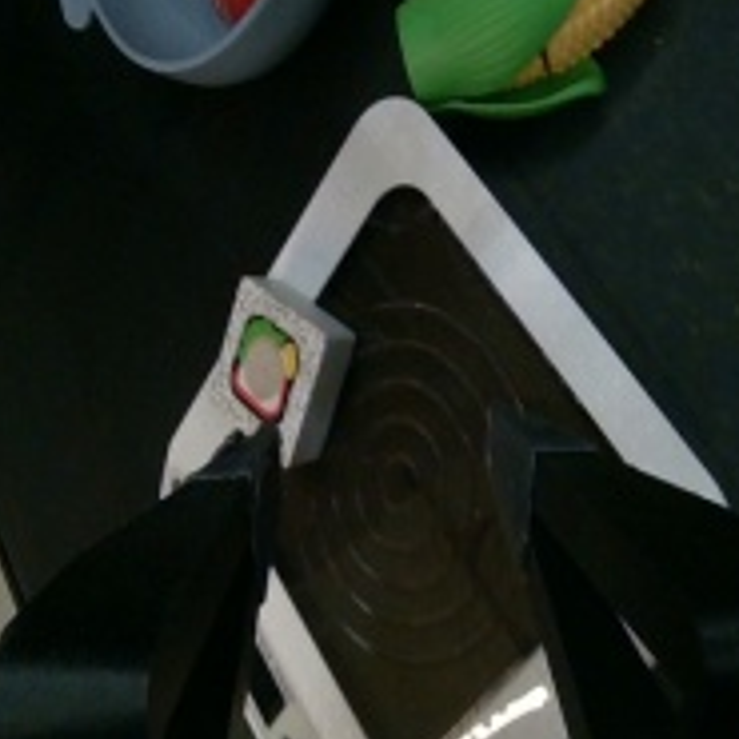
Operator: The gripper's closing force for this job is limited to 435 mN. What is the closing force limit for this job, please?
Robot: 435 mN
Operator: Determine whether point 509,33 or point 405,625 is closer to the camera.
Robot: Point 509,33 and point 405,625 differ in depth, and the closer of them is point 509,33.
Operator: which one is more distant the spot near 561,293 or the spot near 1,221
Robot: Of the spot near 561,293 and the spot near 1,221, the camera is farther from the spot near 1,221.
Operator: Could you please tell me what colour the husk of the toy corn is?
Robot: The husk of the toy corn is green.
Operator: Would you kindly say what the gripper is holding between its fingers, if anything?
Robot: The gripper's fingers are open and nothing is held between them, though the left finger is close to the small sushi-like block.
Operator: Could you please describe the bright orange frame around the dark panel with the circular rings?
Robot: The frame around the dark panel with the rings is actually white or silvery grey, not bright orange.
